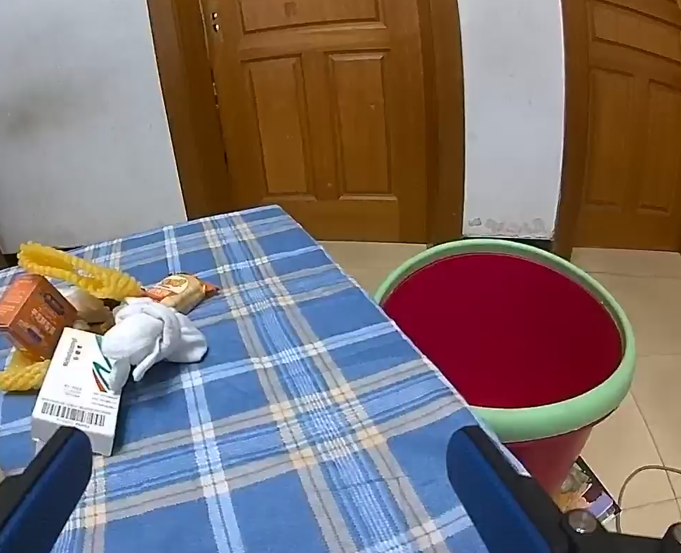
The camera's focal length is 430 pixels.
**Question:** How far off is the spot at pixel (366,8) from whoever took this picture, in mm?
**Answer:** The spot at pixel (366,8) sits about 1311 millimeters away.

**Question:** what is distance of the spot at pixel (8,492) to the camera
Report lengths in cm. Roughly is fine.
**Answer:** Depth: 6 centimeters.

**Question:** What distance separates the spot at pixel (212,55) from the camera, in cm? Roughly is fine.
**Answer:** Its depth is about 144 centimeters.

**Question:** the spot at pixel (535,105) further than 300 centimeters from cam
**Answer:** No.

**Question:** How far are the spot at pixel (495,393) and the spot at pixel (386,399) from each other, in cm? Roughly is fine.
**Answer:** That's roughly 32 centimeters.

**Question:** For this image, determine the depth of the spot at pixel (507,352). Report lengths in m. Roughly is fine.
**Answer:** Roughly 0.48 meters.

